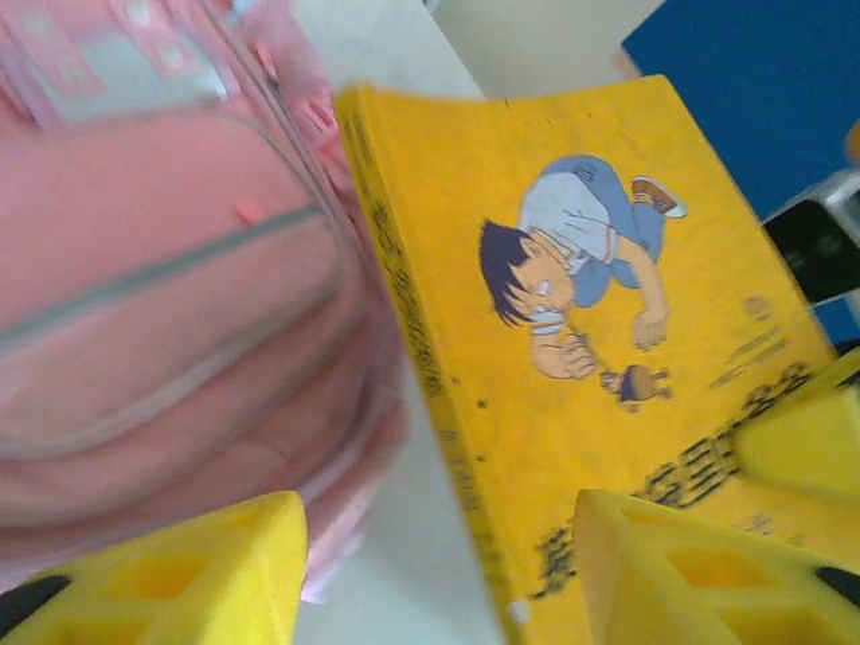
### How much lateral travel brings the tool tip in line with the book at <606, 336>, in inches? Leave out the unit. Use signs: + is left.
-2.1

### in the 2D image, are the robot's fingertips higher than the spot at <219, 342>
no

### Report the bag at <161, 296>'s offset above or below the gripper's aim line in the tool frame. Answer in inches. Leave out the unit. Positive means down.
+1.0

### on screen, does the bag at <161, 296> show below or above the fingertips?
above

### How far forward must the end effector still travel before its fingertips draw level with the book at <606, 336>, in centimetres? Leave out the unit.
8.1

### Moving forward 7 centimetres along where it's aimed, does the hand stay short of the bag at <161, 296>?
yes

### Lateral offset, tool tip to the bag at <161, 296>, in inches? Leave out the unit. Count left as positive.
+5.1

